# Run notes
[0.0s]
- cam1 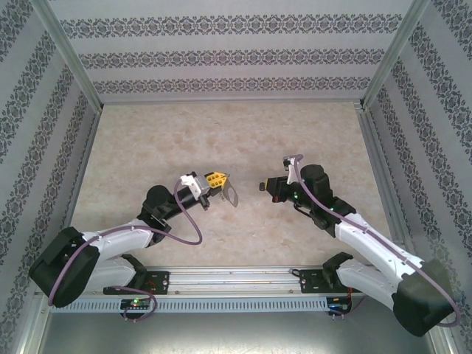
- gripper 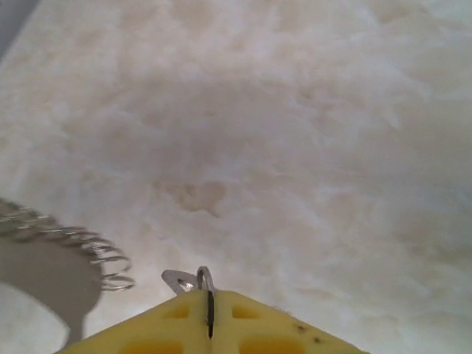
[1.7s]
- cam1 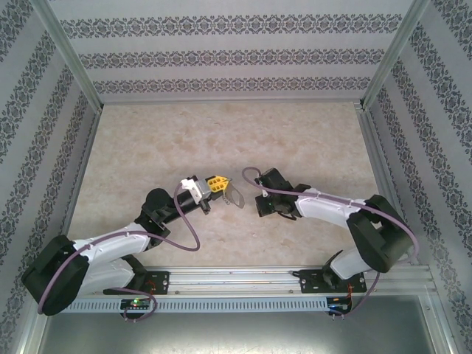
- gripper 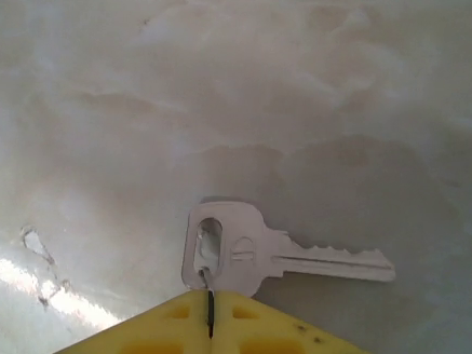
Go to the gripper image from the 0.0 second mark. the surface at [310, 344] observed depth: 70 mm
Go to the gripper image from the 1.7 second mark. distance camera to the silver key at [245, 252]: 111 mm
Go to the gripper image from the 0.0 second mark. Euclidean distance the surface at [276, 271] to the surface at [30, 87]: 458 mm
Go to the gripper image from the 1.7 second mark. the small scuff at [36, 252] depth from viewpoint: 120 mm
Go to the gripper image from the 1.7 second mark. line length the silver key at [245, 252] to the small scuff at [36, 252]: 61 mm
